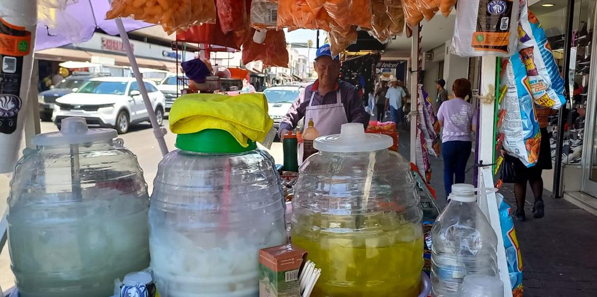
Q: Distance from the white plastic lid located at <74, 134> to the green plastic lid located at <212, 142>? Roughly is fine.
A: 0.3 m
Q: i need the depth for the hanging snack bag located at <519, 114>
Roughly is fine.
A: 1.6 m
Q: depth from camera for the white plastic lid located at <74, 134>
Roughly is fine.
A: 1.2 m
Q: Between the yellow towel located at <222, 115> and the point at <2, 53>, how much farther out is the latter? Roughly is fine.
A: 0.2 m
Q: How far does the yellow towel located at <222, 115> sit from the hanging snack bag located at <519, 114>? Roughly is fine.
A: 0.9 m
